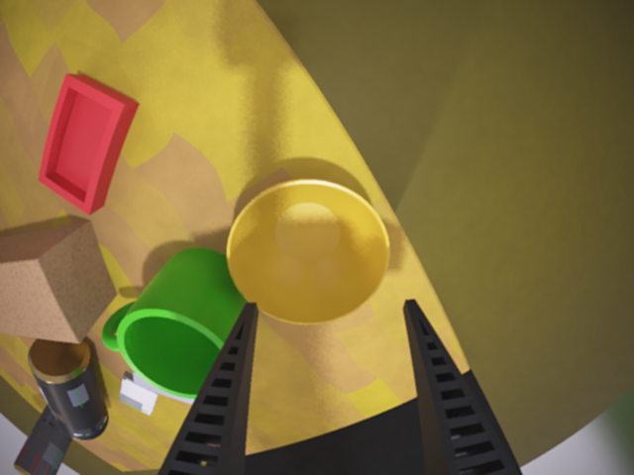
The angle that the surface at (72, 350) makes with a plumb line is 0°.
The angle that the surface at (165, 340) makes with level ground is 89°.
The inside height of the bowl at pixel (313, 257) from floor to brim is 0.04m.
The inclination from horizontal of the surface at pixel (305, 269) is 41°.
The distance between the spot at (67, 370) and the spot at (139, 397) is 0.09m.
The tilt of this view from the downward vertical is 24°.
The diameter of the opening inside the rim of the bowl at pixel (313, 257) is 0.08m.
